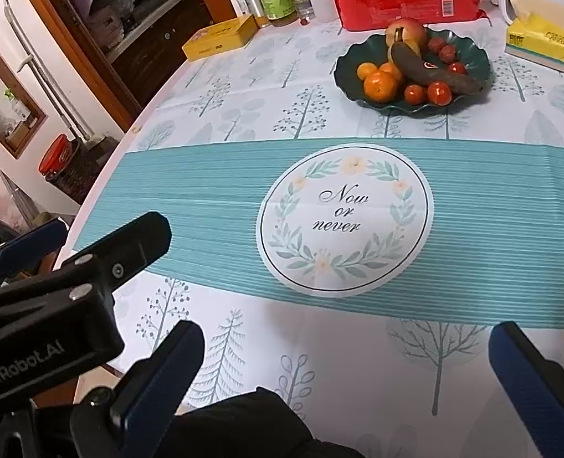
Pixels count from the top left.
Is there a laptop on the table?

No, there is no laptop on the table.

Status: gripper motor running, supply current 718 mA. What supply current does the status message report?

718 mA

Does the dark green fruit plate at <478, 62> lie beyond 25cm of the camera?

yes

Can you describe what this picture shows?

A black robot gripper is held over a table with a white and teal patterned tablecloth, with a dark green dish of fruit and some packages toward the back.

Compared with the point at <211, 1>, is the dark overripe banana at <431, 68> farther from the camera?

no

